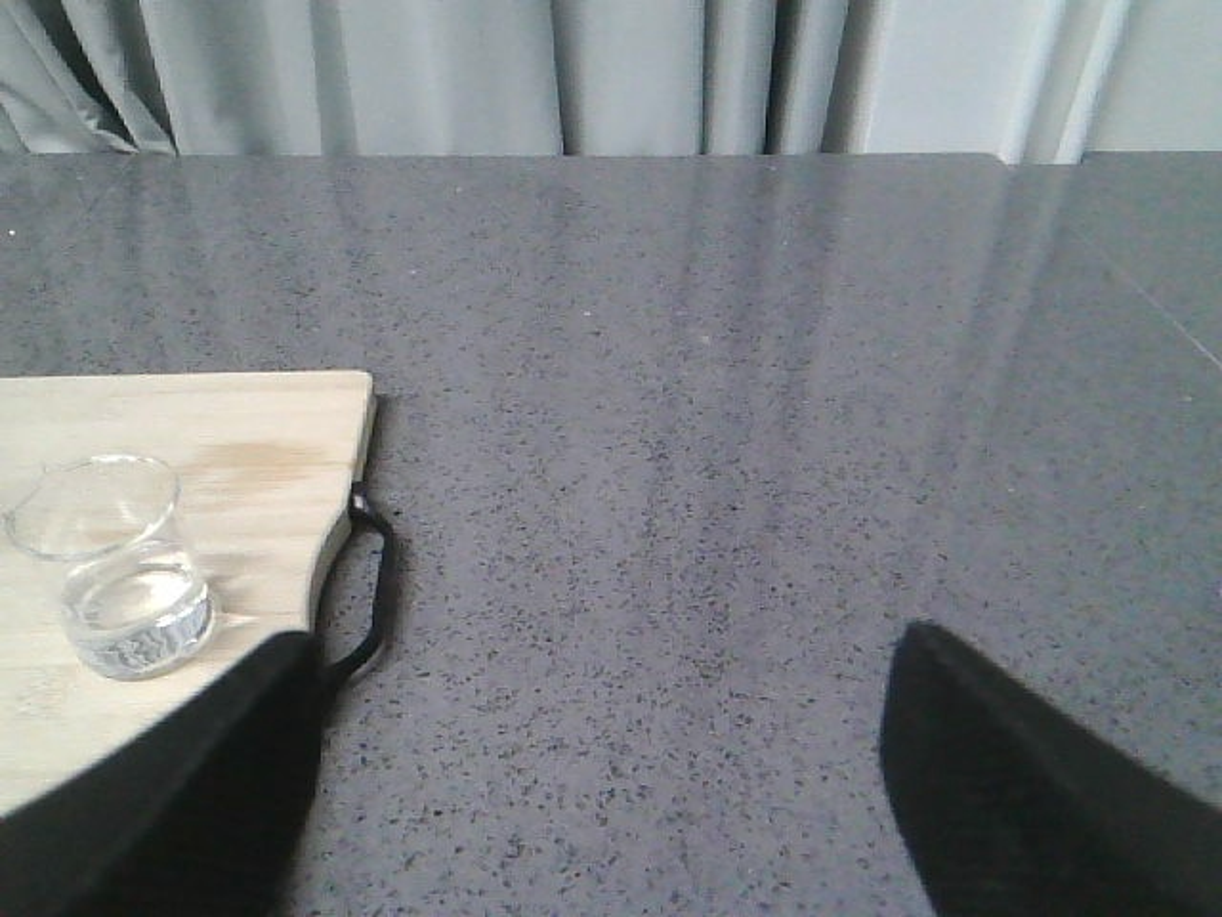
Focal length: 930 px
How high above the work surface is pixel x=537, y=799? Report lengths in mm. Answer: 0
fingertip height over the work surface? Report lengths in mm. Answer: 178
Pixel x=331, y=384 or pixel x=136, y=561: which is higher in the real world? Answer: pixel x=136, y=561
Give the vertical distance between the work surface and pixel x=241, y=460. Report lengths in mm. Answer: 17
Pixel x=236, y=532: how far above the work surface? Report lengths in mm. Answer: 16
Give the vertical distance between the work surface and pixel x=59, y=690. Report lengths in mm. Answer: 17
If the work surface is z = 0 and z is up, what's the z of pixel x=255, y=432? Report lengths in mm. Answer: 17
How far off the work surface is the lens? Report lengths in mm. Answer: 274
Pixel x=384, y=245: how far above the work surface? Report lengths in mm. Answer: 0
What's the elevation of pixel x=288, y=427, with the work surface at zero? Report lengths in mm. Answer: 17
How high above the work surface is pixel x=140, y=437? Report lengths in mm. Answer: 16
